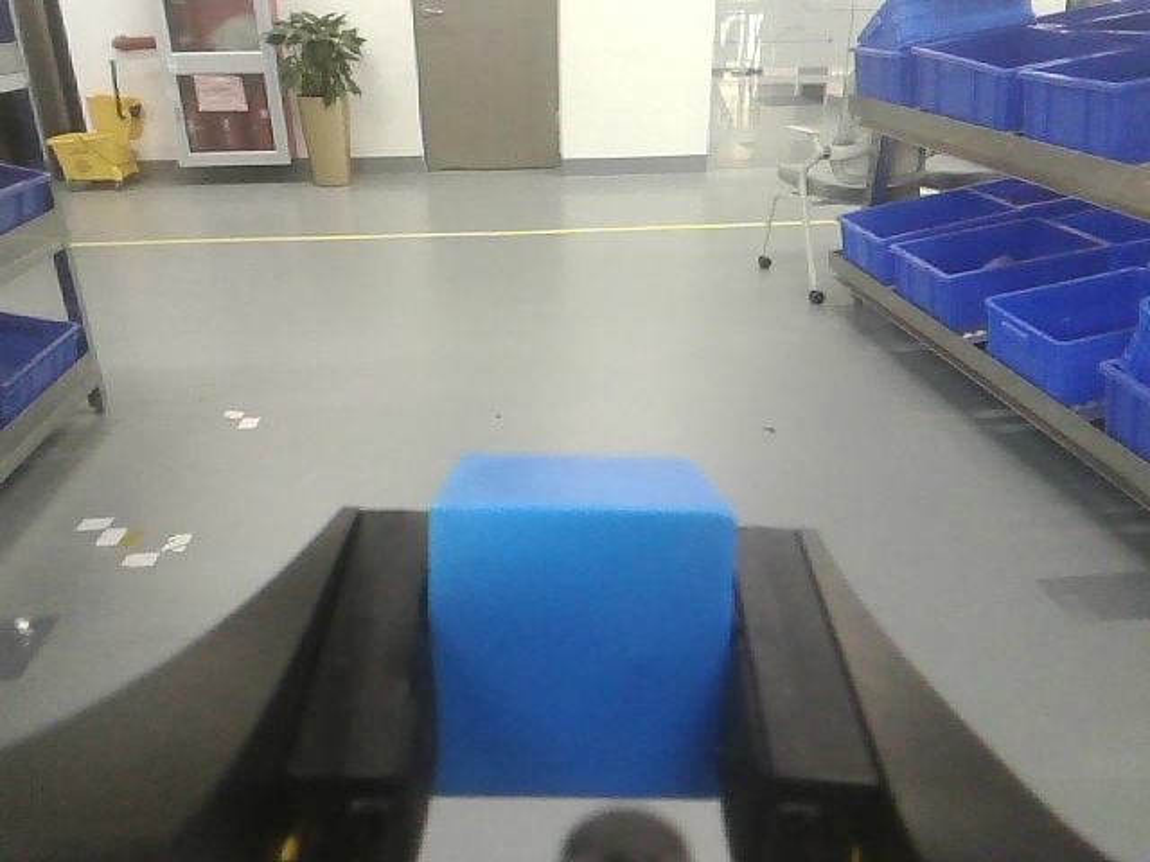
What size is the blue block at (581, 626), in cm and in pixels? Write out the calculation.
Real size ≈ 3.9 cm
Endpoints: (580, 794), (583, 456)
Size in pixels = √((583 − 580)² + (794 − 456)²) = 338 px
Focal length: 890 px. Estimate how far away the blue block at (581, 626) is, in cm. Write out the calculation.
Distance from the camera = focal length × real size ÷ size in pixels = 890 × 3.9 ÷ 338 = 10.3 cm
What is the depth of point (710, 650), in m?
0.096
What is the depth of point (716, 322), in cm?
293.3
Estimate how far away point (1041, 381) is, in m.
1.948
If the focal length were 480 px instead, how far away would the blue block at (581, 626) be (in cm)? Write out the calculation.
Distance from the camera = focal length × real size ÷ size in pixels = 480 × 3.9 ÷ 338 = 5.5 cm
